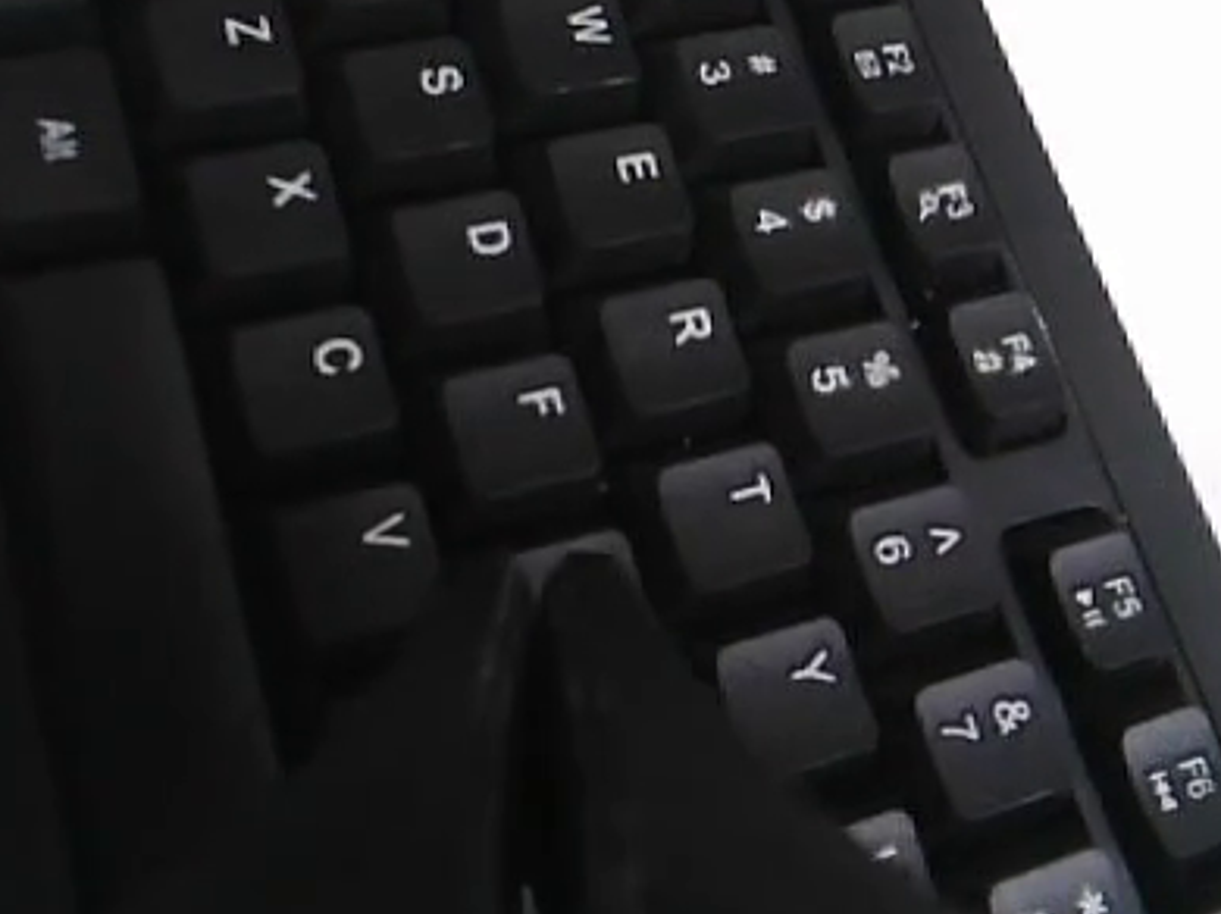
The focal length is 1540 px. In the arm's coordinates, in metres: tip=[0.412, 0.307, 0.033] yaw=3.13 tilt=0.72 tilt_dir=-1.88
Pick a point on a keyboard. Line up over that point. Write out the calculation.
Keyboard: at (361, 111)
Where the gripper would land: (453, 764)
Gap right in the image ≈ -0.012 m
Gap up in the image ≈ 0.068 m
Image right, in the arm's axes = (cos(yaw), sin(yaw)) = (cos(3.13), sin(3.13)) = (-1.000, 0.012)
Image up, in the arm's axes = (-sin(yaw), cos(yaw)) = (-0.012, -1.000)
Move = gap right * image right + gap up * image up = -0.012 * (-1.000, 0.012) + 0.068 * (-0.012, -1.000) = (0.011, -0.068) m
Target = tip + move = (0.412, 0.307) + (0.011, -0.068) = (0.423, 0.239) m
Length of the move = sqrt(0.011^2 + (-0.068)^2) = 0.069 m
Lined up to begin with (within 0.02 m)? 0.069 >= 0.02, so no
